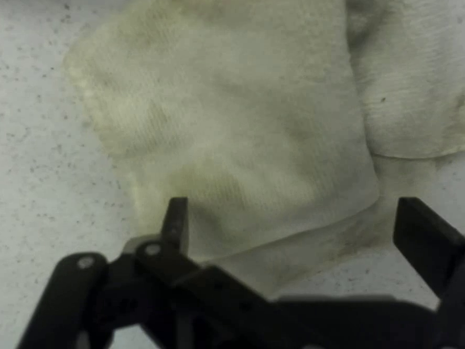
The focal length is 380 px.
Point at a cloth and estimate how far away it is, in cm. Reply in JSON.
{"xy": [263, 79], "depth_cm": 14.1}
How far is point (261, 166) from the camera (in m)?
0.161
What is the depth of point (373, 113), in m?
0.157
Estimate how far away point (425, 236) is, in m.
0.136
